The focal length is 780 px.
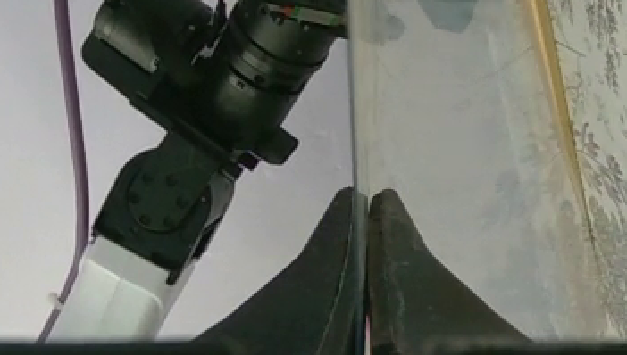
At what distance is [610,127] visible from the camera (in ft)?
0.998

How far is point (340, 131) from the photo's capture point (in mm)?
684

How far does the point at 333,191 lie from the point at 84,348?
67.1 centimetres

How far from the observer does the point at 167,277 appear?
0.452 meters

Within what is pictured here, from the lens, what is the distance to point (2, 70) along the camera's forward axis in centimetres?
67.4

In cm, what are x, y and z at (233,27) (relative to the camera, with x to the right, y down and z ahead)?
(-4.3, -8.2, 42.2)

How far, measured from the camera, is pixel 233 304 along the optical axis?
0.753 m

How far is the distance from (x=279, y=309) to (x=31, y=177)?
669mm

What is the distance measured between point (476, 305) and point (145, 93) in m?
0.377

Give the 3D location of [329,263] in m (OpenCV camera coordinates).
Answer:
(0.002, 0.011, 0.104)

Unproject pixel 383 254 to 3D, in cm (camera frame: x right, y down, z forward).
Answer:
(1.0, 1.0, 10.6)

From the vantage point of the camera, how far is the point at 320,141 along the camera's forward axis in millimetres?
689

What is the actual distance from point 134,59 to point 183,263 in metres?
0.118

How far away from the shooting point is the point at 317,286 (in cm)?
9.5

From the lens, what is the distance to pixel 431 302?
8.9cm

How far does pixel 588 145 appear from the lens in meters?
0.351
